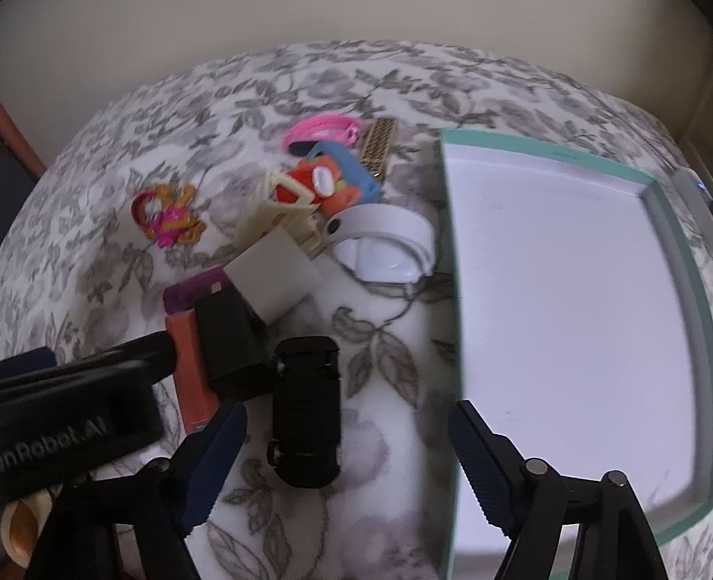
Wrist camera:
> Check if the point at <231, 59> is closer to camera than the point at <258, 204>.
no
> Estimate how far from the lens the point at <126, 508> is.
4.8 cm
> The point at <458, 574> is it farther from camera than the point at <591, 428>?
no
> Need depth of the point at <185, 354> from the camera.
13.8 cm
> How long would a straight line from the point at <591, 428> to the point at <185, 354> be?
22.9 cm
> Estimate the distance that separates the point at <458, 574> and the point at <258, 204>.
23.1 cm
